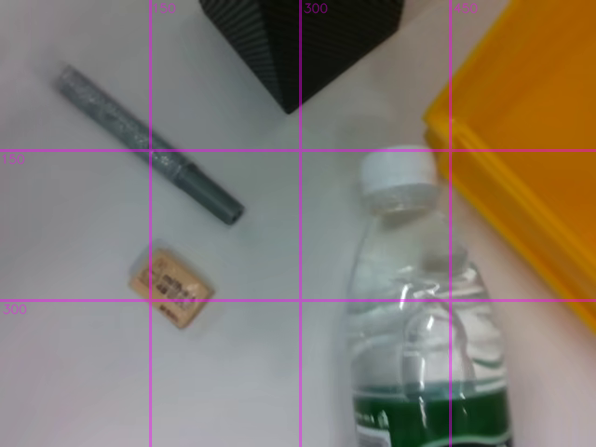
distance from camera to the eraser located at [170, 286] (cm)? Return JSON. {"value_cm": 25.4}
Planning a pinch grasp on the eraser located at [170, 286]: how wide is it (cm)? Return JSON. {"value_cm": 2.4}
